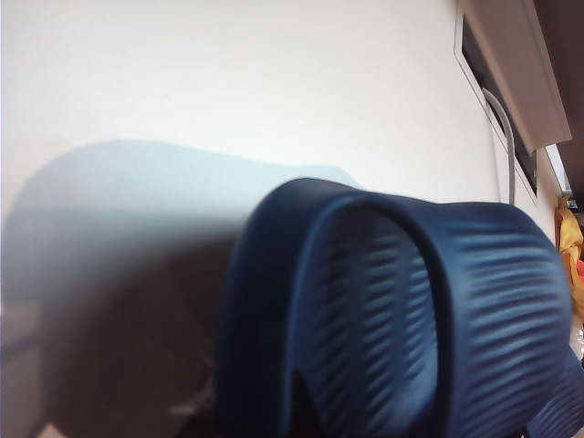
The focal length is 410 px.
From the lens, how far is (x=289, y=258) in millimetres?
88

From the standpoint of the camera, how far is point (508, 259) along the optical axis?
108mm

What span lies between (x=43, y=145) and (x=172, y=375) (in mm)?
80

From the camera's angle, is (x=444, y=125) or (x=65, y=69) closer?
(x=65, y=69)

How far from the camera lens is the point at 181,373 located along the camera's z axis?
138mm

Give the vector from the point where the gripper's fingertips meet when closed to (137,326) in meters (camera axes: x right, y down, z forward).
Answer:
(-0.041, -0.005, 0.033)

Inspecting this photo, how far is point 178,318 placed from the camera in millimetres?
139

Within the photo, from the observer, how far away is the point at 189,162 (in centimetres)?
14.7

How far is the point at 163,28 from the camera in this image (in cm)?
14.3

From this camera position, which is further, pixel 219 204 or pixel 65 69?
pixel 219 204

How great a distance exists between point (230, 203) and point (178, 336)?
52mm

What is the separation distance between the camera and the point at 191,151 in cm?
14.8

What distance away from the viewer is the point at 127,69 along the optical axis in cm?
13.1

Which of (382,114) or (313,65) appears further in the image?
(382,114)

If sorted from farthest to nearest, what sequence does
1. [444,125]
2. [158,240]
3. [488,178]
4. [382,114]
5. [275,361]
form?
[488,178] → [444,125] → [382,114] → [158,240] → [275,361]

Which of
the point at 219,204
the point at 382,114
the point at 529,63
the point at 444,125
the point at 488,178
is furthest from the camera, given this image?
the point at 529,63

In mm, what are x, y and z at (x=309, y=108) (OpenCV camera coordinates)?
(5, -56, 206)

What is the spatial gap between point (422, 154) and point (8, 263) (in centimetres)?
27.8

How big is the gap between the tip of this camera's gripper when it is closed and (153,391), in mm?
53

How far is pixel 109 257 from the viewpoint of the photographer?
0.401 ft

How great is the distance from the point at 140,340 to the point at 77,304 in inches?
0.91

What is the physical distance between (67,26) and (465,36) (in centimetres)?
41.1

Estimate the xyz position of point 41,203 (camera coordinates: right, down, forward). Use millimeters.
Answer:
(-68, -4, 109)

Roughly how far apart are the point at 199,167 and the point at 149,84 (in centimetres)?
3.2

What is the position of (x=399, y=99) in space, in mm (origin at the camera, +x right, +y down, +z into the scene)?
(70, -84, 291)

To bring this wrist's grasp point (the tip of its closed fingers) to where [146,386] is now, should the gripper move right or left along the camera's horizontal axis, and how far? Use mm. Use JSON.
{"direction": "left", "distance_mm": 38}
